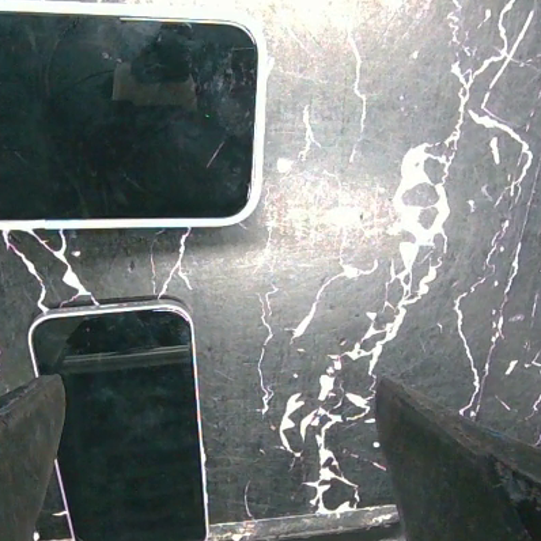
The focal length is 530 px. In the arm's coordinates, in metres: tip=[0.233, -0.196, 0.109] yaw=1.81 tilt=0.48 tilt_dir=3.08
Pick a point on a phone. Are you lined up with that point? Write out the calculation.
Phone: at (131, 456)
Spot straight below the gripper: (188, 284)
Error right in the image ≈ -0.030 m
Error up in the image ≈ -0.086 m
Image right, in the arm's axes = (cos(yaw), sin(yaw)) = (cos(1.81), sin(1.81)) = (-0.237, 0.972)
Image up, in the arm's axes = (-sin(yaw), cos(yaw)) = (-0.972, -0.237)
Move = error right × image right + error up × image up = -0.030 × (-0.237, 0.972) + (-0.086) × (-0.972, -0.237) = (0.091, -0.009) m
Target = tip + move = (0.233, -0.196) + (0.091, -0.009) = (0.324, -0.205) m
Length of the move = √(0.091² + (-0.009)²) = 0.091 m
Lined up (within 0.02 m)? 0.091 ≥ 0.02, so no
